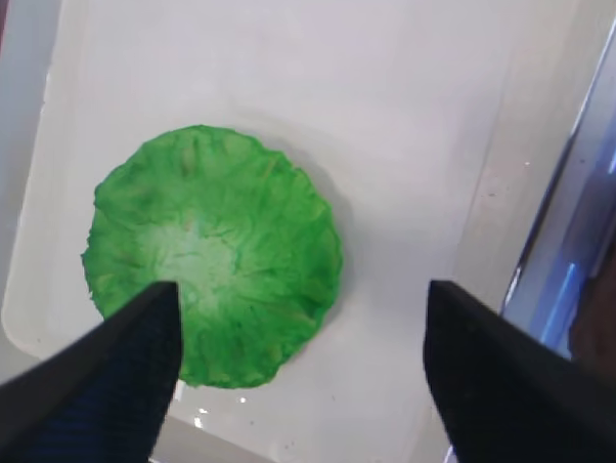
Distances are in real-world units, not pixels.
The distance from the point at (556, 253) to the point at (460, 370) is 14 centimetres.
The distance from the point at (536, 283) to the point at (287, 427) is 14 centimetres.
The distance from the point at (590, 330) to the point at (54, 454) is 14 centimetres.
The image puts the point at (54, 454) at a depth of 6 centimetres.
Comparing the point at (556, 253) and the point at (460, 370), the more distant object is the point at (556, 253).
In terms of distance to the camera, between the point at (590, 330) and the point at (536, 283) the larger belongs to the point at (536, 283).
